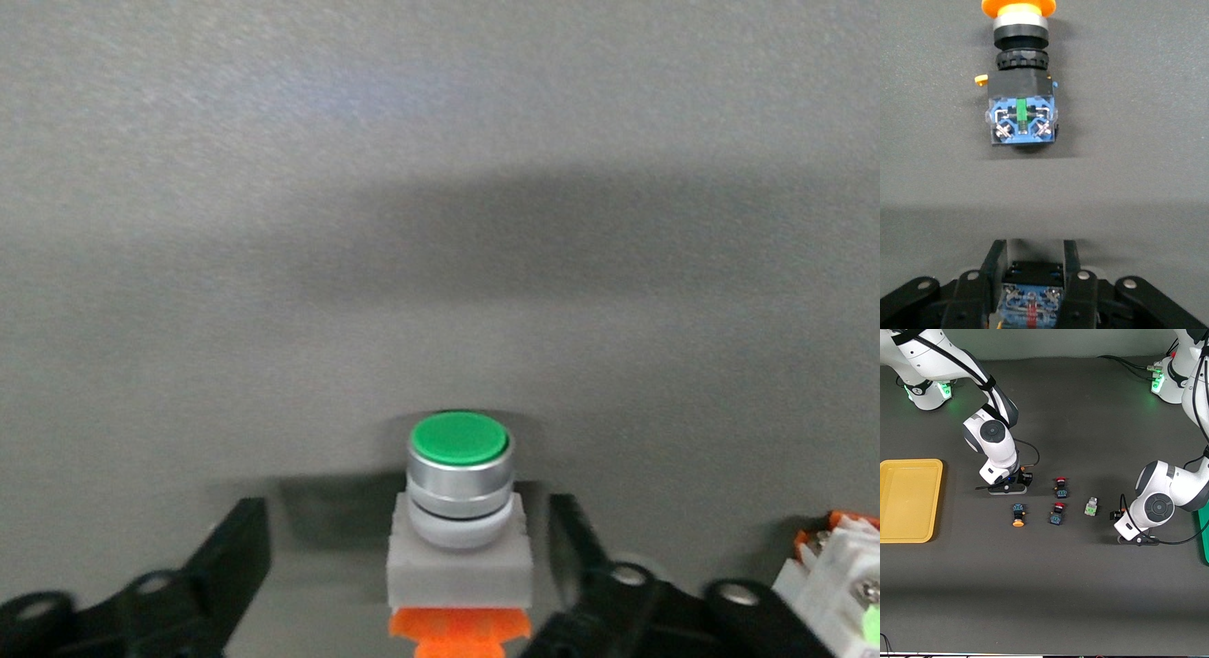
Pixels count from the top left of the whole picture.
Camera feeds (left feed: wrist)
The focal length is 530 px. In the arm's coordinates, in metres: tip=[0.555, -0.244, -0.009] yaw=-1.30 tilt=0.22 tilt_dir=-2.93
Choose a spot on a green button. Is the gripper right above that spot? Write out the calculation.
Green button: at (460, 495)
Spot straight below the gripper: (410, 536)
Gap right in the image ≈ 0.015 m
Gap up in the image ≈ 0.032 m
Image right, in the arm's axes = (cos(yaw), sin(yaw)) = (cos(-1.30), sin(-1.30)) = (0.267, -0.964)
Image up, in the arm's axes = (-sin(yaw), cos(yaw)) = (0.964, 0.267)
Move = gap right × image right + gap up × image up = 0.015 × (0.267, -0.964) + 0.032 × (0.964, 0.267) = (0.035, -0.006) m
New position = tip + move = (0.555, -0.244) + (0.035, -0.006) = (0.590, -0.250) m
Distance to move = √(0.035² + (-0.006)²) = 0.036 m
Lined up (within 0.02 m)? 0.036 ≥ 0.02, so no
